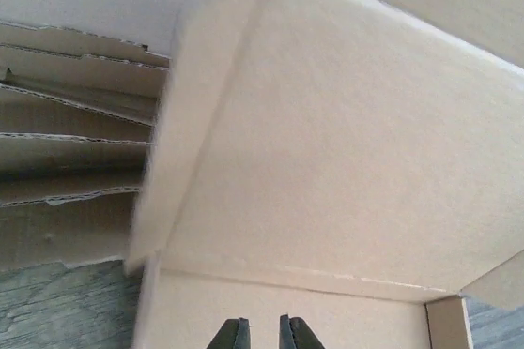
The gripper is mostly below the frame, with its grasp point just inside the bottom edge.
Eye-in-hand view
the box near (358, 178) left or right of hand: right
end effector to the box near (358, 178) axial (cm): 6.9
